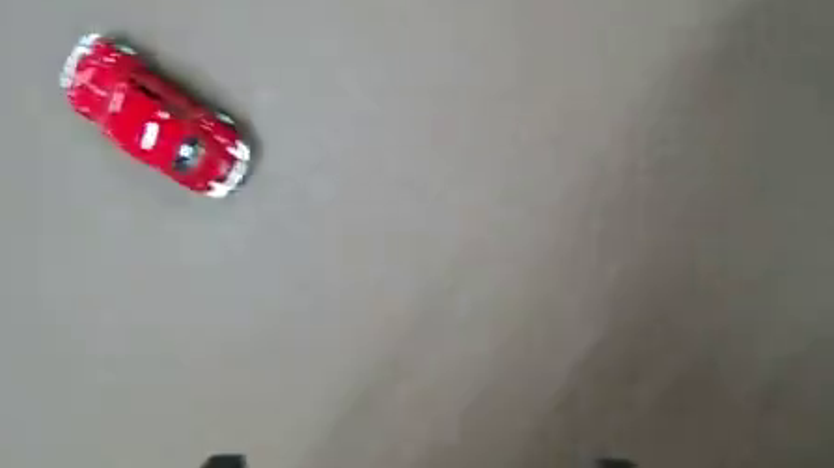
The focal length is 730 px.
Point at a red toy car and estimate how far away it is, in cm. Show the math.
Pixel: (187, 140)
Endpoints: (69, 57), (241, 179)
Size in the image = √((241 - 69)² + (179 - 57)²) = 211 px
True size ≈ 11.8 cm
Distance from the camera = focal length × true size / size in the image = 730 × 11.8 / 211 = 40.8 cm
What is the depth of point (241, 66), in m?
0.418
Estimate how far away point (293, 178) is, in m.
0.430
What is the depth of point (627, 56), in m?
0.396
